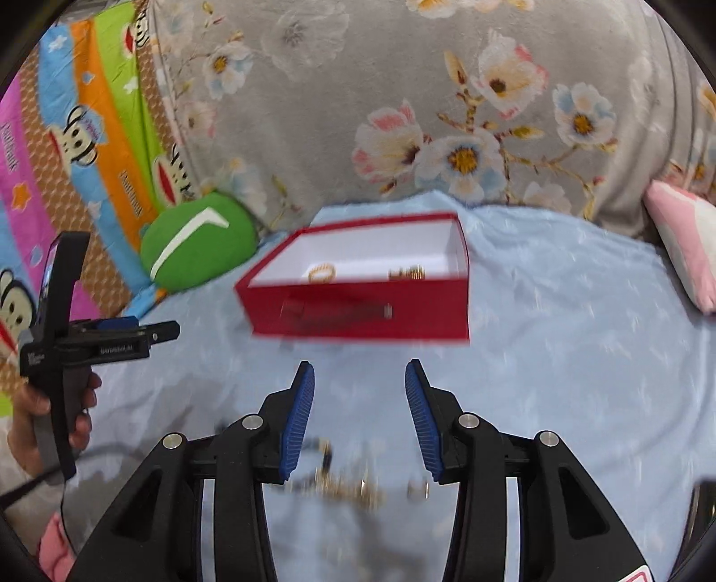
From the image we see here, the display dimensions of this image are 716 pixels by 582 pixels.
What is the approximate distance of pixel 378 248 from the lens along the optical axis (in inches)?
21.66

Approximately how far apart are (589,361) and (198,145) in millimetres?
1013

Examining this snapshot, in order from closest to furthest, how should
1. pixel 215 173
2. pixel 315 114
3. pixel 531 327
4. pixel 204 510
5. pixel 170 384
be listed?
pixel 204 510
pixel 531 327
pixel 170 384
pixel 315 114
pixel 215 173

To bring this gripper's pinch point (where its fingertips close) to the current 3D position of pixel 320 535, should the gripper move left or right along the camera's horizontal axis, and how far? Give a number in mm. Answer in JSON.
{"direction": "left", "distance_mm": 32}

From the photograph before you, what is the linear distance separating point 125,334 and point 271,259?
34.0 centimetres

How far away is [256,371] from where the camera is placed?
34.8 centimetres

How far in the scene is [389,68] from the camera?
41.9cm

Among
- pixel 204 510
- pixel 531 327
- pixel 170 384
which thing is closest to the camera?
pixel 204 510

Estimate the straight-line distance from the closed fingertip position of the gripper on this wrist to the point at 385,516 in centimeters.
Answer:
14.1

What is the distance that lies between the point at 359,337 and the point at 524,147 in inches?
20.96

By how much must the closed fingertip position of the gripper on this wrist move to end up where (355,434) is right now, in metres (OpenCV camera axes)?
(-0.006, 0.092, 0.117)

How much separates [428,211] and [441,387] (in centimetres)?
44.2

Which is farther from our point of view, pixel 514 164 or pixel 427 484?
pixel 514 164

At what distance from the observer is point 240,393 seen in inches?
12.43

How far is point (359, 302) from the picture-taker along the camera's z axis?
1.091 feet

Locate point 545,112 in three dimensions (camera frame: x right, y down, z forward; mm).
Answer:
(388, -392, 379)

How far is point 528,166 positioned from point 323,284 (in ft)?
1.740

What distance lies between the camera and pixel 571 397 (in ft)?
0.696

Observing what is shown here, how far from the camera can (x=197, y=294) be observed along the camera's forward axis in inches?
24.33

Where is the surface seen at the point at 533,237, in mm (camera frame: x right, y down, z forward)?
(338, -122, 454)

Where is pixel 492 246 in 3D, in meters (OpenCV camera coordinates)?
(0.252, -0.104, 0.477)

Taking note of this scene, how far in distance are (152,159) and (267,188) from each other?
1.344ft

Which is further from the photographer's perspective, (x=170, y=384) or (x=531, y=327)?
(x=170, y=384)

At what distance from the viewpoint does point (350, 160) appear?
1.983 ft

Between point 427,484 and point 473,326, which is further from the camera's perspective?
point 473,326

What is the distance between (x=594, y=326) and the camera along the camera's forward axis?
27.9cm

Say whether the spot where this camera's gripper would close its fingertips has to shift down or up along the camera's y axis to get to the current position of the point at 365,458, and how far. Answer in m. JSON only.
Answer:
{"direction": "down", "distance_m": 0.105}
